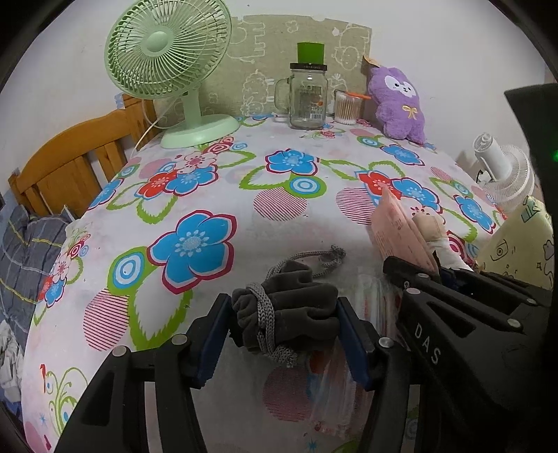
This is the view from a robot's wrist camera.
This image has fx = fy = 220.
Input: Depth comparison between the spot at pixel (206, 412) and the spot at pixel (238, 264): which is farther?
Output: Of the spot at pixel (206, 412) and the spot at pixel (238, 264), the more distant from the viewpoint is the spot at pixel (238, 264).
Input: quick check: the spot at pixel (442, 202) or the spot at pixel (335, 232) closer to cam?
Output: Between the spot at pixel (335, 232) and the spot at pixel (442, 202), the nearer to the camera turns out to be the spot at pixel (335, 232).
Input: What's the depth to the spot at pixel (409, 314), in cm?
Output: Relative to the camera, the spot at pixel (409, 314) sits at a depth of 7.5 centimetres.
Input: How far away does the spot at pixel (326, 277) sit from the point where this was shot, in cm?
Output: The spot at pixel (326, 277) lies at roughly 15.6 centimetres from the camera.
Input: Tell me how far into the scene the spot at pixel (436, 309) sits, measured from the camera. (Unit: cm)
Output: From the lens, the spot at pixel (436, 309) is about 6.6 centimetres away.
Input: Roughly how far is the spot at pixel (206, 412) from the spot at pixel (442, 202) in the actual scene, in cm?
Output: In the real scene, the spot at pixel (206, 412) and the spot at pixel (442, 202) are separated by 33.2 centimetres, point to point.
